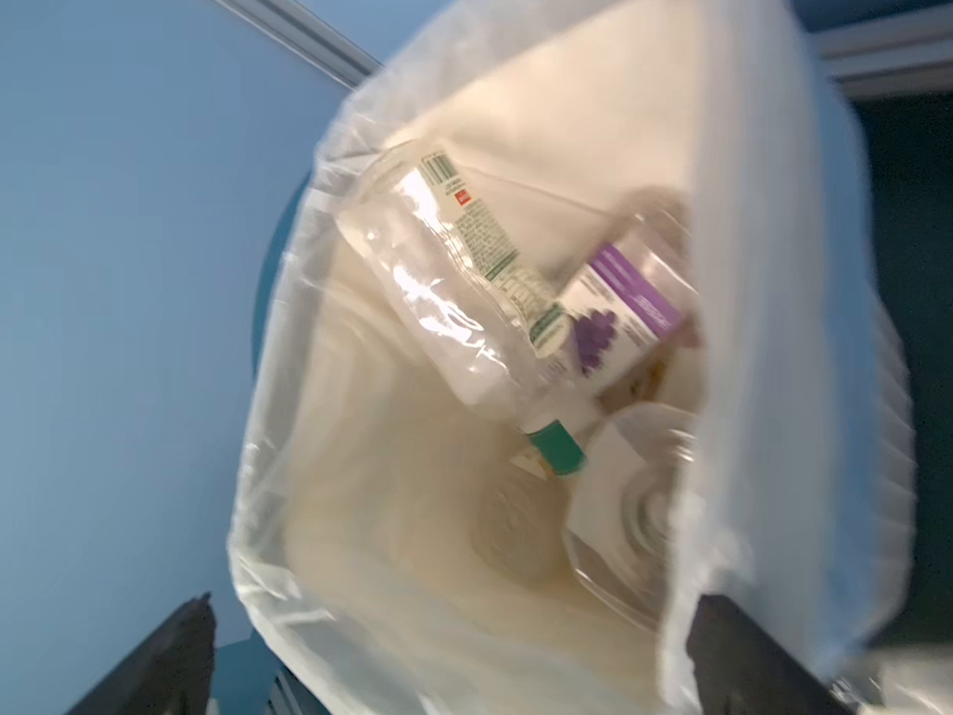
(1) Is the purple-label bottle @ <625, 314> still farther away than 400 mm along the line the tool tip is pointing?
Solution: No
(2) Please say if the purple-label bottle @ <625, 314> is on the left or right of the tool.
Solution: right
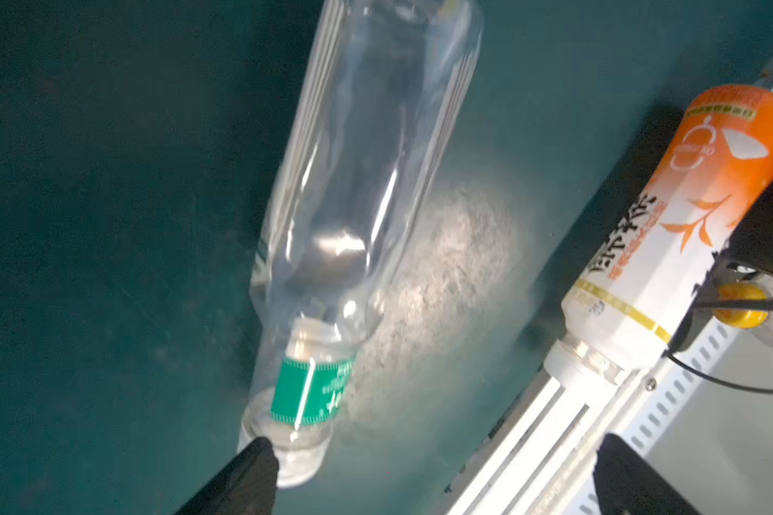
(3) Is the orange-and-white bottle @ <681, 228> still farther away than 200 mm along the line the tool tip is pointing?
Solution: No
(4) Please say if the orange-and-white bottle @ <681, 228> is on the left or right of the tool.
Solution: right
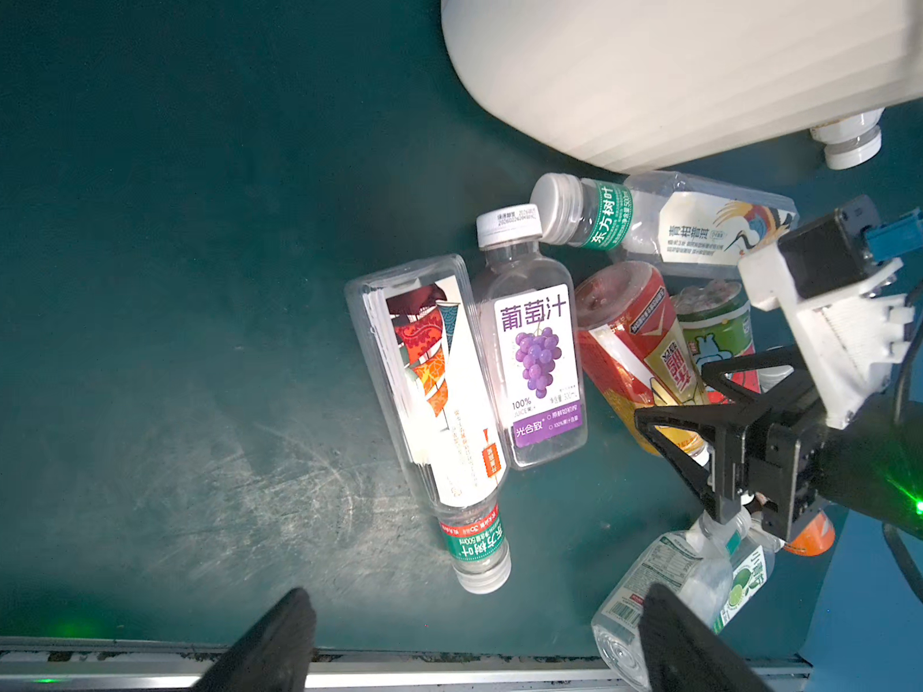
(5) Is the bin @ <678, 78> still farther away than 90 mm along the line the tool tip is pointing?
Solution: Yes
(6) Please say if the bin @ <678, 78> is on the left or right of the tool.
Solution: right
